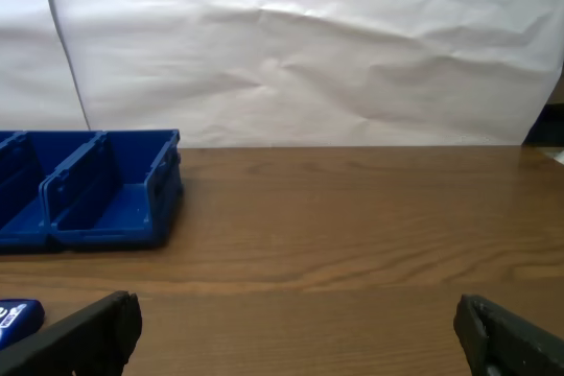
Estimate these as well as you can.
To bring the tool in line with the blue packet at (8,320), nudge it left.
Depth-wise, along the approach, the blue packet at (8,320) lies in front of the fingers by 10.4 cm.
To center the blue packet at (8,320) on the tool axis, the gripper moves 22.5 cm to the left and 13.6 cm down.
